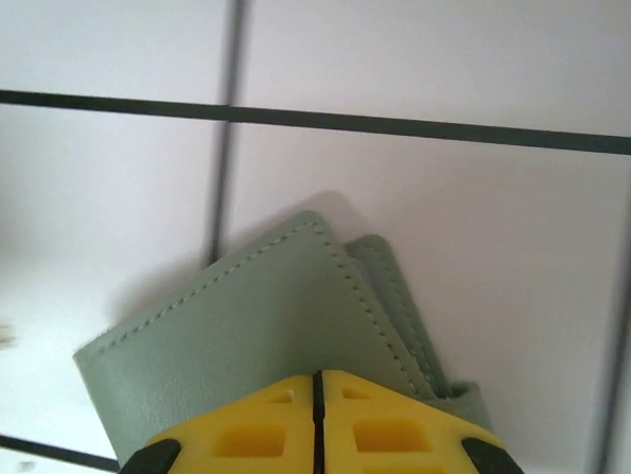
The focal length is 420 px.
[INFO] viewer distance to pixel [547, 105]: 97 millimeters.
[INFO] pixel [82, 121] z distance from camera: 114 millimeters.
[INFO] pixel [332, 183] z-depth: 105 millimeters.
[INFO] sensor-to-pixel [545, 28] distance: 96 millimeters.
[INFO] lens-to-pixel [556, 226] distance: 97 millimeters.
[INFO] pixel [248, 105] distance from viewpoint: 107 millimeters.
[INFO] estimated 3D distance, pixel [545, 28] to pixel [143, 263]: 115 millimeters.
